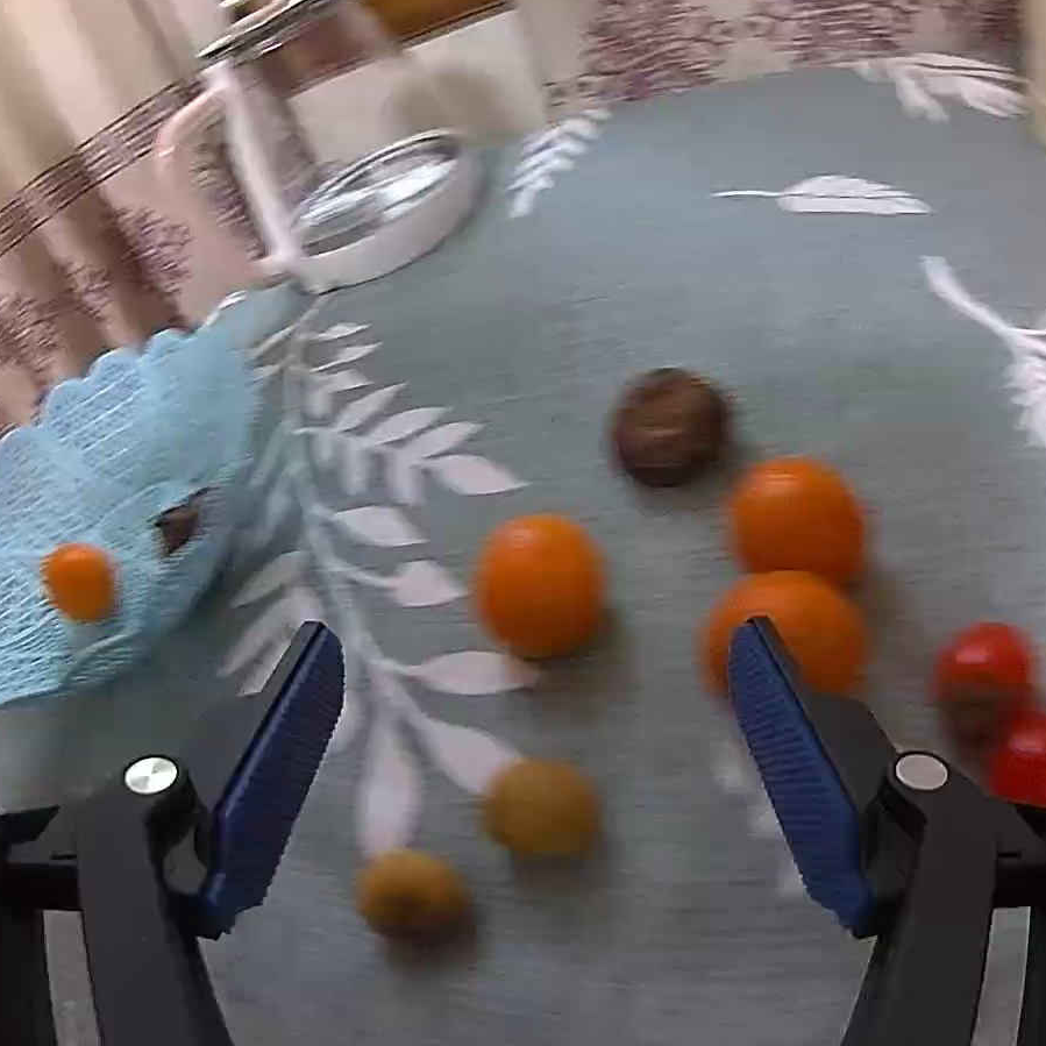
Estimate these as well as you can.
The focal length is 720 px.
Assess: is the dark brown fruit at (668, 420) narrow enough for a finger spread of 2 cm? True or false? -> False
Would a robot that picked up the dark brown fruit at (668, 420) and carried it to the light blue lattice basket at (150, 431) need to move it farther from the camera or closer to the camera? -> Farther
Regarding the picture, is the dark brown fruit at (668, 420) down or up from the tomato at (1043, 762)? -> Up
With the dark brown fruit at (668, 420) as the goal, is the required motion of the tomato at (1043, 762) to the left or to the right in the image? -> Left
